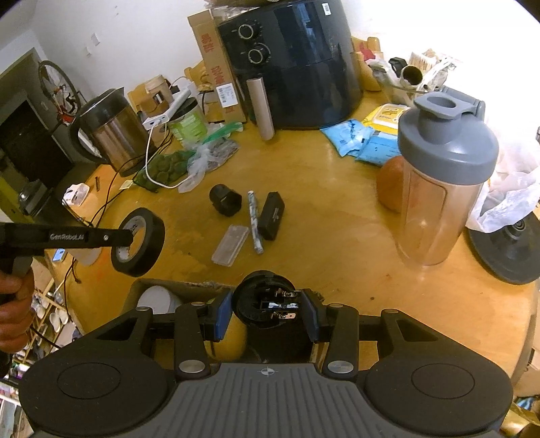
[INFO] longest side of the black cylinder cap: 0.059 m.
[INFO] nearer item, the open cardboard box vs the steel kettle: The open cardboard box.
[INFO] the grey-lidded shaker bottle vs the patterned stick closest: The grey-lidded shaker bottle.
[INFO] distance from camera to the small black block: 0.352 m.
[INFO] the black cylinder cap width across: 0.042 m.
